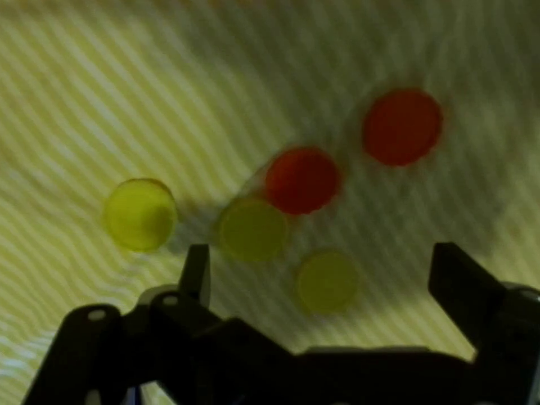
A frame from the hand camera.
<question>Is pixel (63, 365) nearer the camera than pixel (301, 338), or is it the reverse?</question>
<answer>Pixel (63, 365)</answer>
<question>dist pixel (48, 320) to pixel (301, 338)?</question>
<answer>12.9 cm</answer>
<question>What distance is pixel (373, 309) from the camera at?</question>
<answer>21.0 cm</answer>
